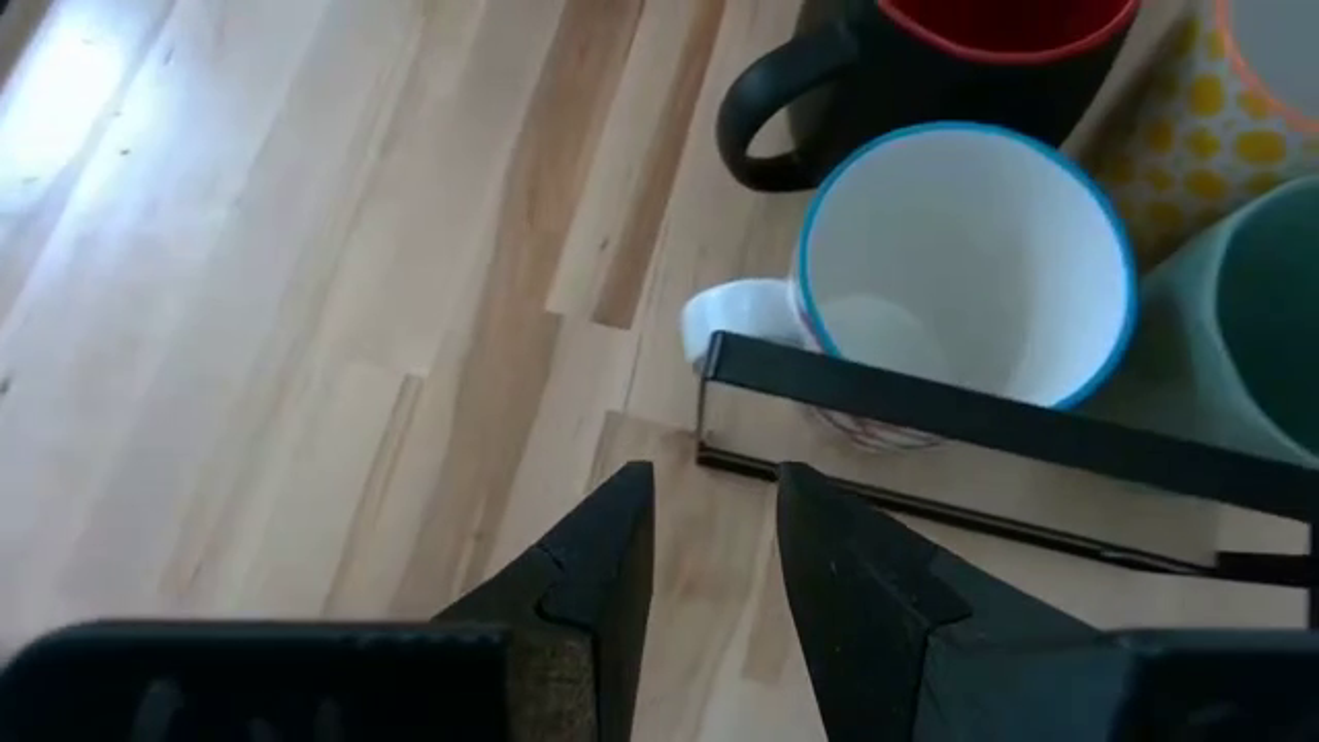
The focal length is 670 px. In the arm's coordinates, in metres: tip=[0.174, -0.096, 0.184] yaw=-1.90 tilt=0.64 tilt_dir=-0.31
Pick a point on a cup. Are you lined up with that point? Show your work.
Cup: pixel (887, 64)
Where the gripper would land if it went straight down: (696, 547)
Offset right in the image: about 0.056 m
Offset up in the image: about 0.135 m
Image right, in the arm's axes = (cos(yaw), sin(yaw)) = (cos(-1.90), sin(-1.90)) = (-0.323, -0.946)
Image up, in the arm's axes = (-sin(yaw), cos(yaw)) = (0.946, -0.323)
Move = offset right * image right + offset up * image up = 0.056 * (-0.323, -0.946) + 0.135 * (0.946, -0.323) = (0.110, -0.097) m
Goal = tip + move = (0.174, -0.096) + (0.110, -0.097) = (0.284, -0.193) m
Length of the move = sqrt(0.110^2 + (-0.097)^2) = 0.147 m
Lined up (within 0.02 m)? 0.147 >= 0.02, so no
